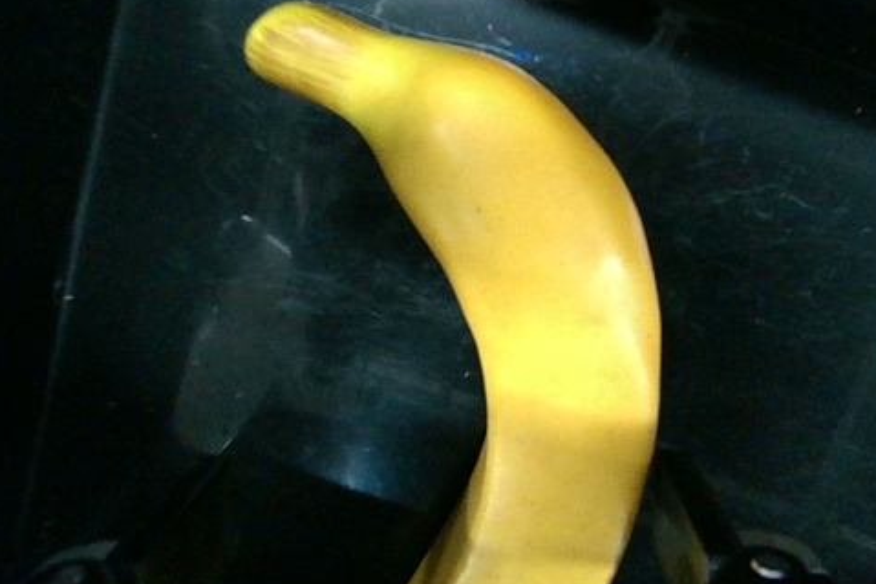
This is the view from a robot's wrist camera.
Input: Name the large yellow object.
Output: A banana, probably a fake one
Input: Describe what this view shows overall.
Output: A yellow banana, probably an artificial one, curves through the middle of the view and runs off the bottom edge. Behind it is a dark, glossy surface with scratches, scuffs and reflections. Dark parts, probably of the gripper, show near the bottom corners.
Input: How would you describe where the banana at column 533, row 284 is, relative to the fingers, on all three gripper axes? No need to be exact. Reply in plain English.
Output: The move that takes the tool tip to the banana at column 533, row 284, in its own frame, is 2 centimetres right, 5 centimetres up and 4 centimetres back.
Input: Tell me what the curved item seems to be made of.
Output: Probably smooth plastic
